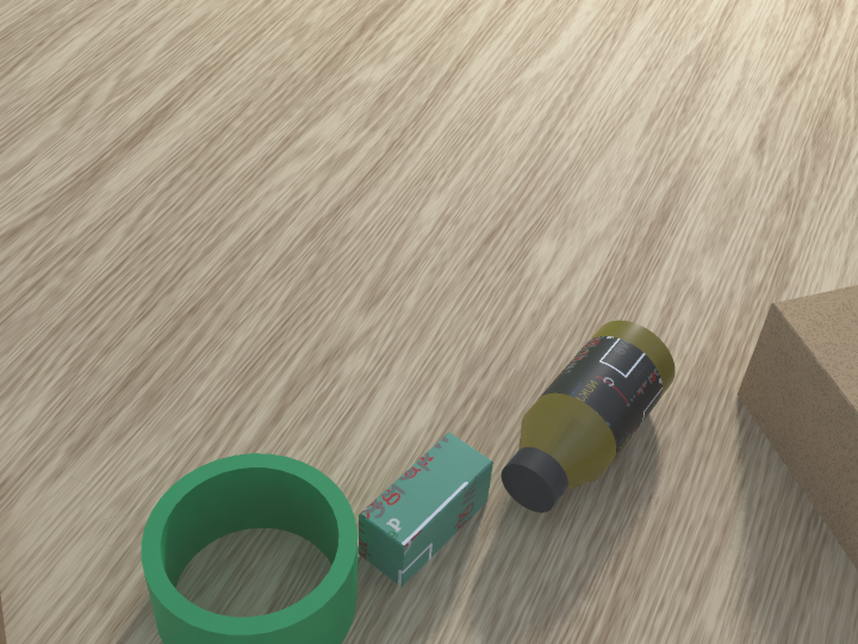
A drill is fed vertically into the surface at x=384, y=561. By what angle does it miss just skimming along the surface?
Approximately 0 degrees
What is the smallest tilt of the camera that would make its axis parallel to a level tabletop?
Approximately 45 degrees
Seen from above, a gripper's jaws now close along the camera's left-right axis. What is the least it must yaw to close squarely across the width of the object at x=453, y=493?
Approximately 37 degrees
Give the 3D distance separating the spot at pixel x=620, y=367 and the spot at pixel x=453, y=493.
Approximately 11.1 cm
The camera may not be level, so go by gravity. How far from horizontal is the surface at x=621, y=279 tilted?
Approximately 0 degrees
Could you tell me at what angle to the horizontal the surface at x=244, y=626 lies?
Approximately 0 degrees
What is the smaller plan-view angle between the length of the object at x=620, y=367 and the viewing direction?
Approximately 32 degrees
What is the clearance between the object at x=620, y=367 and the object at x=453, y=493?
Approximately 0.5 cm
